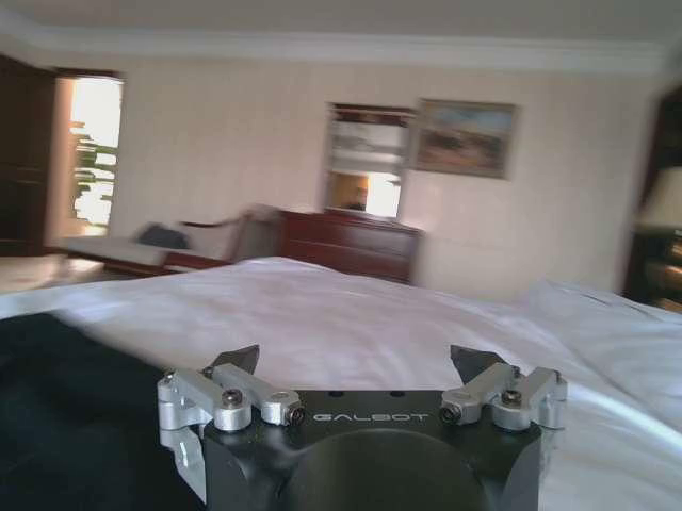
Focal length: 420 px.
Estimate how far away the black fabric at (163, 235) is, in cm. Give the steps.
Real span ≈ 41.2 cm
Edges: (141, 232), (187, 240)
Span in pixels = sqrt((187 - 141)^2 + (240 - 232)^2) = 47 px
Depth = focal length * real span / span in pixels = 420 * 41.2 / 47 = 368.2 cm
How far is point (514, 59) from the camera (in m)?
3.360
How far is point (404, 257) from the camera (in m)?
3.179
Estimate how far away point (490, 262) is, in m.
3.471
